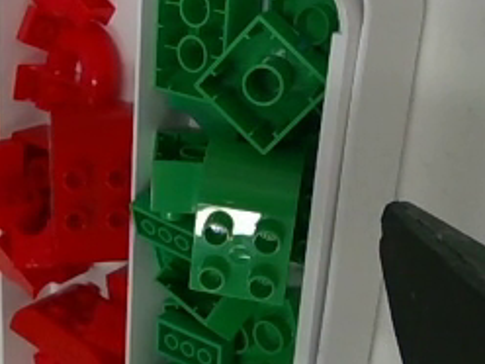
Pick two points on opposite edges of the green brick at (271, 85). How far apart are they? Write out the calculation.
Physical size ≈ 3.3 cm
Opposite edges: (230, 45), (304, 118)
Apparent size = √((304 − 230)² + (118 − 45)²) = 104 px
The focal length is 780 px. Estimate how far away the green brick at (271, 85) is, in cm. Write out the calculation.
Distance from the camera = focal length × physical size ÷ apparent size = 780 × 3.3 ÷ 104 = 24.8 cm
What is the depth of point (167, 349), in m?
0.309
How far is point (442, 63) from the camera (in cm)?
25.1
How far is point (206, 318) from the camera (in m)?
0.273
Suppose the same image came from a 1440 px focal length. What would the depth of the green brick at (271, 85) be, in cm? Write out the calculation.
Distance from the camera = focal length × physical size ÷ apparent size = 1440 × 3.3 ÷ 104 = 45.7 cm
